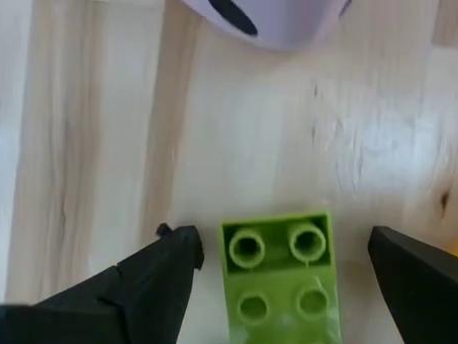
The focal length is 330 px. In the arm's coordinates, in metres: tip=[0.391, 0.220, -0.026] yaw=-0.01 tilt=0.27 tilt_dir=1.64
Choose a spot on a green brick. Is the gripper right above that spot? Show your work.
Green brick: pixel (279, 288)
Going straight down, the gripper lands at: (286, 238)
Error right in the picture ≈ -0.003 m
Error up in the picture ≈ -0.007 m
Picture right, in the arm's axes = (cos(yaw), sin(yaw)) = (cos(-0.01), sin(-0.01)) = (1.000, -0.010)
Picture up, in the arm's axes = (-sin(yaw), cos(yaw)) = (0.010, 1.000)
Move = error right × picture right + error up × picture up = -0.003 × (1.000, -0.010) + (-0.007) × (0.010, 1.000) = (-0.003, -0.007) m
New position = tip + move = (0.391, 0.220) + (-0.003, -0.007) = (0.388, 0.213) m
Distance to move = √((-0.003)² + (-0.007)²) = 0.008 m
Lined up (within 0.02 m)? 0.008 < 0.02, so yes
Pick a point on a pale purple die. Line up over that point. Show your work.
Pale purple die: pixel (270, 18)
Going straight down, the gripper lands at: (286, 238)
Error right in the picture ≈ -0.007 m
Error up in the picture ≈ 0.062 m
Picture right, in the arm's axes = (cos(yaw), sin(yaw)) = (cos(-0.01), sin(-0.01)) = (1.000, -0.010)
Picture up, in the arm's axes = (-sin(yaw), cos(yaw)) = (0.010, 1.000)
Move = error right × picture right + error up × picture up = -0.007 × (1.000, -0.010) + 0.062 × (0.010, 1.000) = (-0.006, 0.062) m
New position = tip + move = (0.391, 0.220) + (-0.006, 0.062) = (0.385, 0.282) m
Distance to move = √((-0.006)² + 0.062²) = 0.062 m
Lined up to begin with (within 0.02 m)? 0.062 ≥ 0.02, so no
